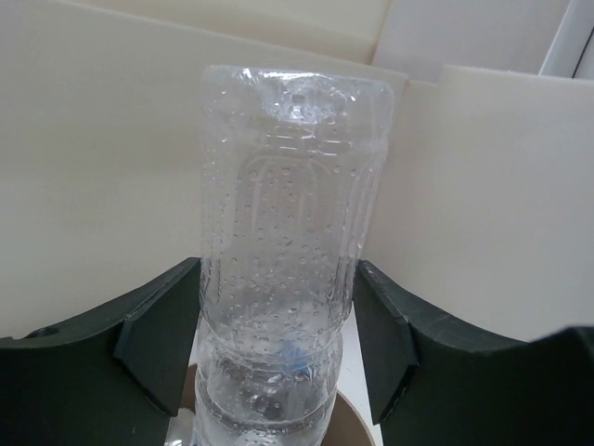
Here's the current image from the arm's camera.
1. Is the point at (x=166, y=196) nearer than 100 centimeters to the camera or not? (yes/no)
yes
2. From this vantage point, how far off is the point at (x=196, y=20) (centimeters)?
56.3 centimeters from the camera.
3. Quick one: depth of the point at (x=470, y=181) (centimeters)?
Its depth is about 71.5 centimeters.
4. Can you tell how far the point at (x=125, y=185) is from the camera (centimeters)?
Around 57.5 centimeters.
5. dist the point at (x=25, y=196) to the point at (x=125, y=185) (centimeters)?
Approximately 13.3 centimeters.
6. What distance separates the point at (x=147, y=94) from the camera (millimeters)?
It's roughly 535 millimeters from the lens.
